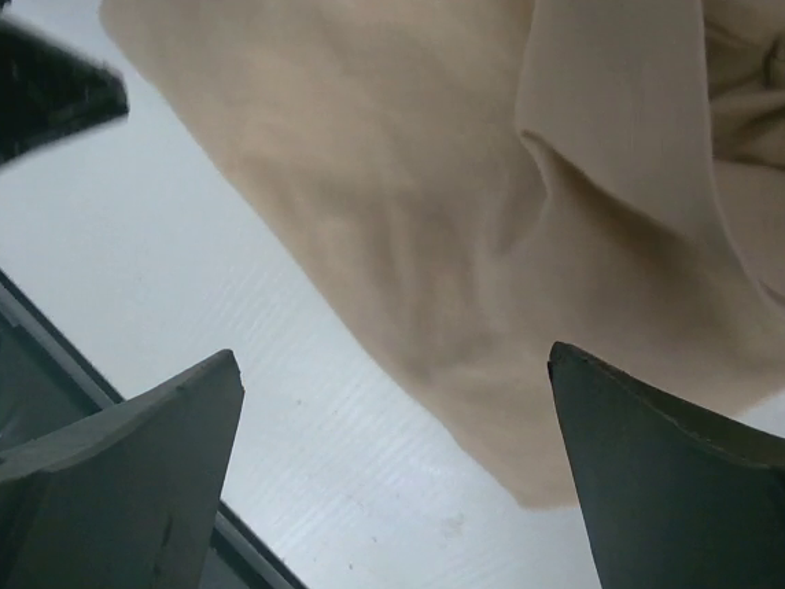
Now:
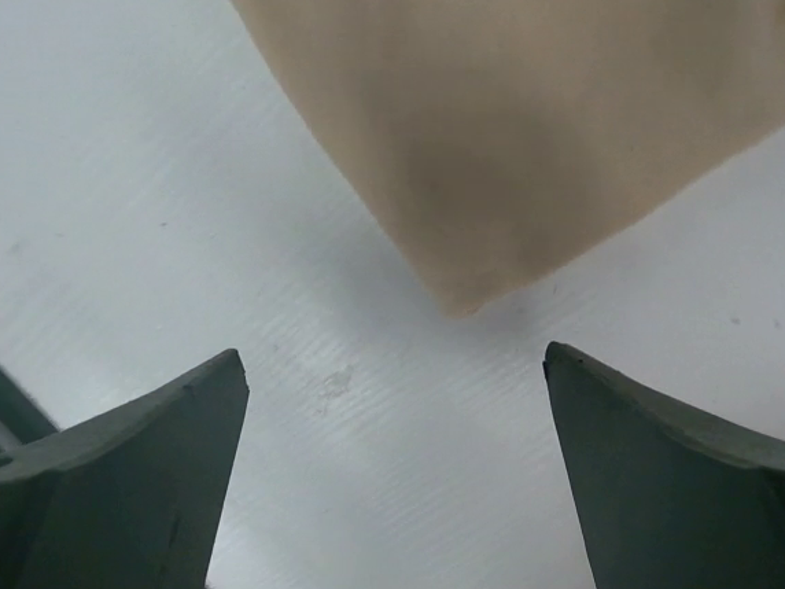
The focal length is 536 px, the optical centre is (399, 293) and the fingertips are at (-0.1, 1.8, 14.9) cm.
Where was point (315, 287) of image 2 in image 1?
[421, 454]
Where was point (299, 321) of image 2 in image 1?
[414, 477]
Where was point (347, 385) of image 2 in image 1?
[460, 529]
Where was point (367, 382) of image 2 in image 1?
[475, 530]
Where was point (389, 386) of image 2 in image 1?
[492, 537]
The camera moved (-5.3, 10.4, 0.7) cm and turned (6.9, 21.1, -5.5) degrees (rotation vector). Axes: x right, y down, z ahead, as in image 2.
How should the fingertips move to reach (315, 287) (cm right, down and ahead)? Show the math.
In image 1: (421, 454)
Lens distortion: small
Without the rotation = (421, 454) rotated by (-6.9, -21.1, 5.5) degrees = (192, 532)
Shift in y = 532 - 287 = 245 px
Pixels from centre = 532 - 293 = 239 px
Depth = (focal length · move down - pixels from centre · move ahead) / shift = (536 · 10.4 - 239 · 0.7) / 245 = (5574.4 - 167.3) / 245 = 5407.1 / 245 = 22.1 cm
Right of the camera = (x - centre x) · depth / focal length = (315 - 399) · 22.1 / 536 = -3.5 cm
Down from the camera = (y - centre y) · depth / focal length = (287 - 293) · 22.1 / 536 = -0.2 cm
From the fingertips = (right, down, depth) - fingertips = (-3.5, -0.2, 22.1) - (-0.1, 1.8, 14.9) = (-3.4, -2.0, 7.2) cm
Would closing now pinch that exact spot? no
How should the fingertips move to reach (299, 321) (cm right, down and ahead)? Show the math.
In image 1: (414, 477)
Lens distortion: small
Without the rotation = (414, 477) rotated by (-6.9, -21.1, 5.5) degrees = (180, 560)
Shift in y = 560 - 321 = 239 px
Pixels from centre = 560 - 293 = 267 px
Depth = (focal length · move down - pixels from centre · move ahead) / shift = (536 · 10.4 - 267 · 0.7) / 239 = (5574.4 - 186.9) / 239 = 5387.5 / 239 = 22.5 cm
Right of the camera = (x - centre x) · depth / focal length = (299 - 399) · 22.5 / 536 = -4.2 cm
Down from the camera = (y - centre y) · depth / focal length = (321 - 293) · 22.5 / 536 = 1.2 cm
From the fingertips = (right, down, depth) - fingertips = (-4.2, 1.2, 22.5) - (-0.1, 1.8, 14.9) = (-4.1, -0.6, 7.6) cm
Would closing now pinch that exact spot? no
